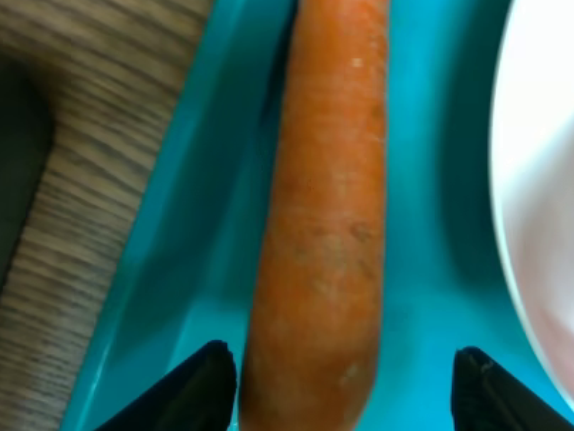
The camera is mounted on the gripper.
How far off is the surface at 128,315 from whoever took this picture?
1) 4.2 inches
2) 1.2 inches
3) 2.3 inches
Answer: 1
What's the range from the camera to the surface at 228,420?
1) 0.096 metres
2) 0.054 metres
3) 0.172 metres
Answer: 1
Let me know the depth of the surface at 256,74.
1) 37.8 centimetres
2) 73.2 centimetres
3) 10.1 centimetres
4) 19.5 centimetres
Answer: 3
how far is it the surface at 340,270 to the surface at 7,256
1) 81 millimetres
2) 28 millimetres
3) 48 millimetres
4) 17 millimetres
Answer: 1
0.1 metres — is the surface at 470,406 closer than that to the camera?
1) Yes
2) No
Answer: 1
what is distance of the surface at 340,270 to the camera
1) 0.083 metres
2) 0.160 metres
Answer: 1
